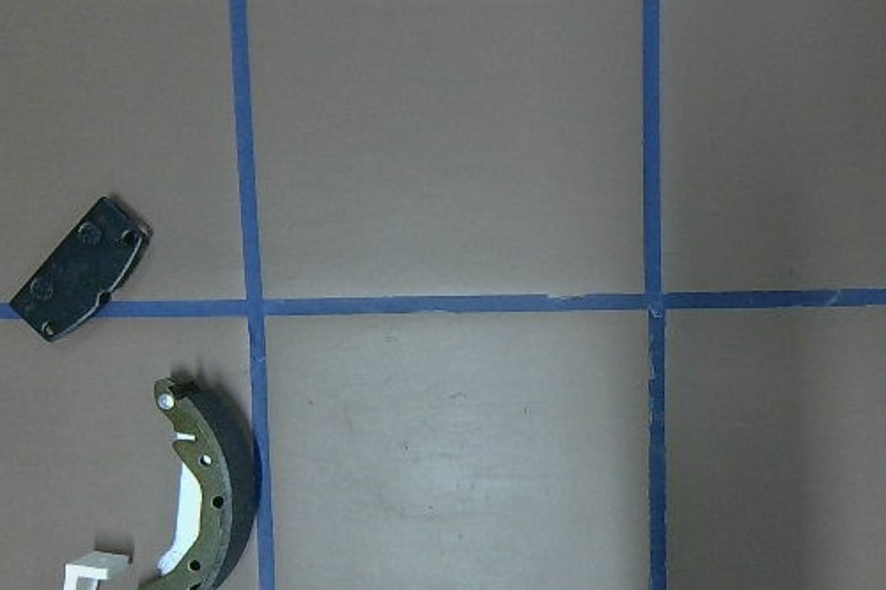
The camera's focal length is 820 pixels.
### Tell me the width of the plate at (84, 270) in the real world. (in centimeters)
4.1

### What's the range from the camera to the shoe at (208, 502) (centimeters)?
48.0

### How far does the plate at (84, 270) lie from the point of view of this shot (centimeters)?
48.3

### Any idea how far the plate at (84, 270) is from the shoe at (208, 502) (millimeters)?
155

